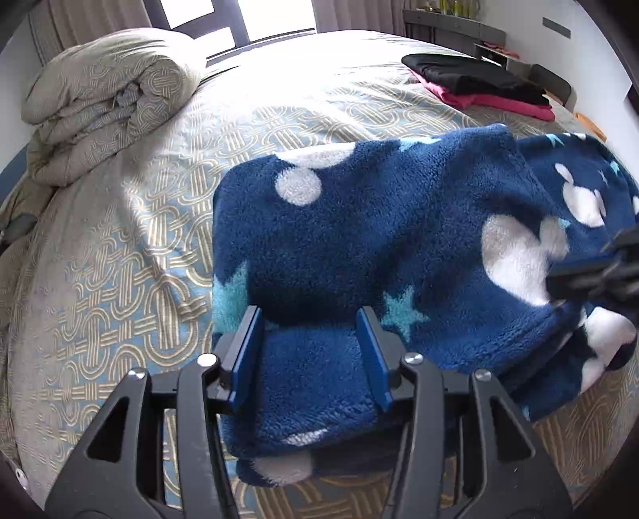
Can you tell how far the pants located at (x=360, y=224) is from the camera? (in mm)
130 millimetres
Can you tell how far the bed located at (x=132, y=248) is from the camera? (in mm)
255 millimetres
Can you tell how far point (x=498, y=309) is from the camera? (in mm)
93 millimetres
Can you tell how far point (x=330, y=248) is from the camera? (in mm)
123 millimetres
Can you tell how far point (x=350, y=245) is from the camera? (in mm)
124 millimetres
